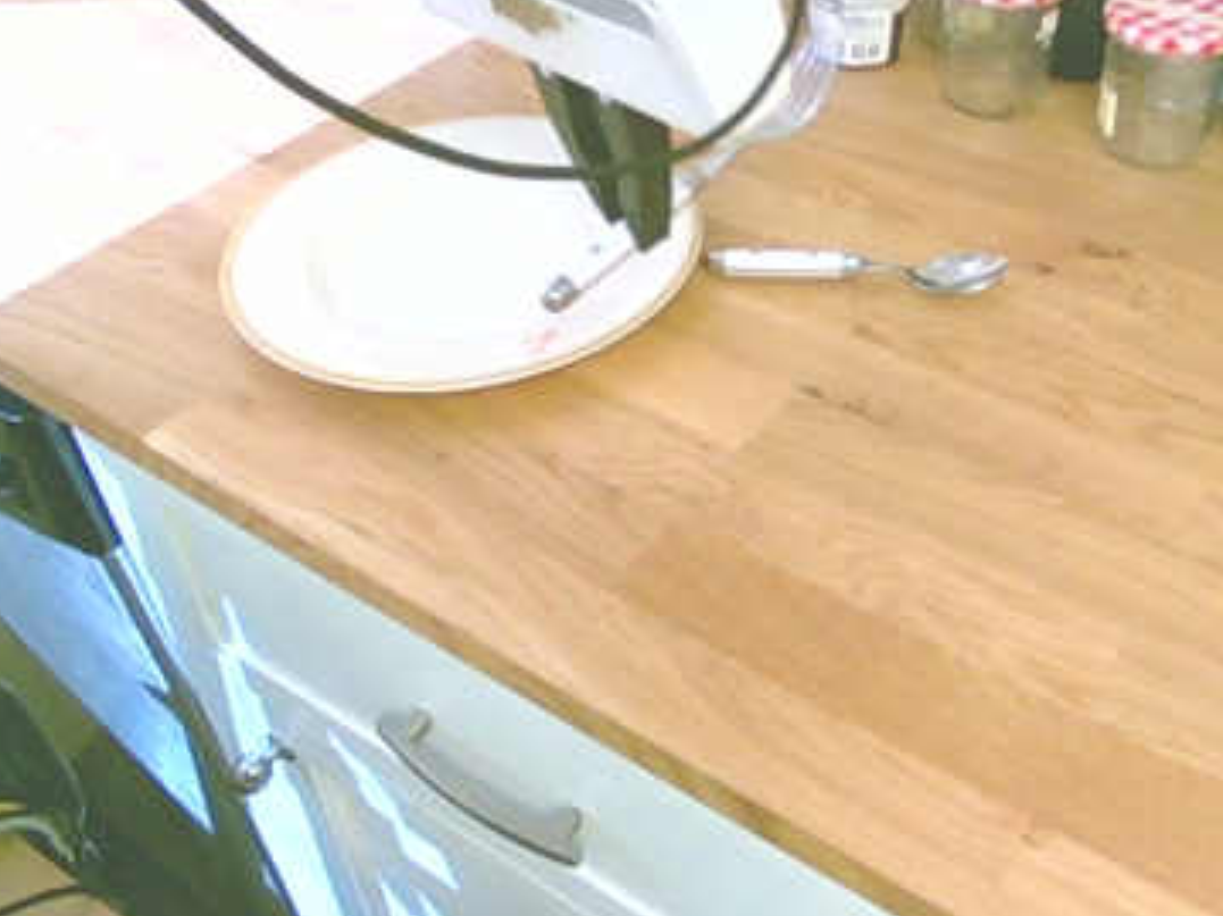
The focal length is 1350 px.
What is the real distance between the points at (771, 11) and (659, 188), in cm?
13.4
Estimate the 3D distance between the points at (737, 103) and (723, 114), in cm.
1.2
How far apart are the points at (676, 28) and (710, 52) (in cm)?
2.2
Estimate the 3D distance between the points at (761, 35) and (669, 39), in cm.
3.5
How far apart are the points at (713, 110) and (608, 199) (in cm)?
12.7
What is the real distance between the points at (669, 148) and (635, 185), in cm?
2.1
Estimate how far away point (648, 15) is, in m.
0.471
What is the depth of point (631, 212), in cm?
58.0
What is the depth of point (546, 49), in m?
0.530
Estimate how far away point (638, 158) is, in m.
0.547
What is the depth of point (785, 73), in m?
0.470
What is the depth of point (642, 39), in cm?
47.9
